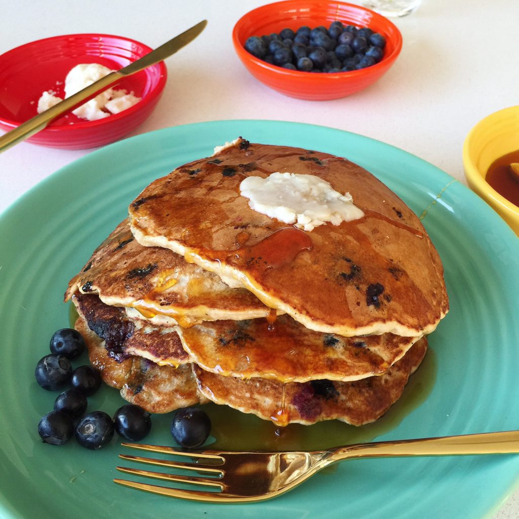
In reality, the fresh blueberry @ 94,430 is 14 millimetres wide.
The width across the blueberry @ 190,427 works out to 15 millimetres.
From where the picture was taken, the fresh blueberry @ 94,430 is about 267 millimetres away.
In the real world, the longest dimension of the pancake @ 282,262 is about 115 millimetres.
The butter pat @ 299,199 has a depth from the camera of 283 millimetres.
